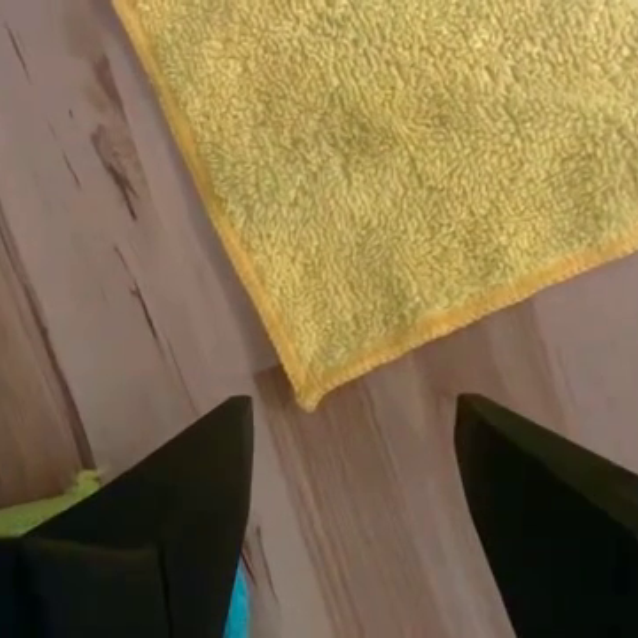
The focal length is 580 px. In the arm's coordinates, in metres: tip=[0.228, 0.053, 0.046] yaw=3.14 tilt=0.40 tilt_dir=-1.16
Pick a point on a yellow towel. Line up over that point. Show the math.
Yellow towel: pixel (447, 147)
Going straight down, the gripper lands at: (374, 385)
Error right in the image ≈ 0.021 m
Error up in the image ≈ 0.068 m
Image right, in the arm's axes = (cos(yaw), sin(yaw)) = (cos(3.14), sin(3.14)) = (-1.000, 0.002)
Image up, in the arm's axes = (-sin(yaw), cos(yaw)) = (-0.002, -1.000)
Move = error right × image right + error up × image up = 0.021 × (-1.000, 0.002) + 0.068 × (-0.002, -1.000) = (-0.021, -0.068) m
New position = tip + move = (0.228, 0.053) + (-0.021, -0.068) = (0.207, -0.015) m
Length of the move = √((-0.021)² + (-0.068)²) = 0.071 m
Lined up already (within 0.02 m)? 0.071 ≥ 0.02, so no
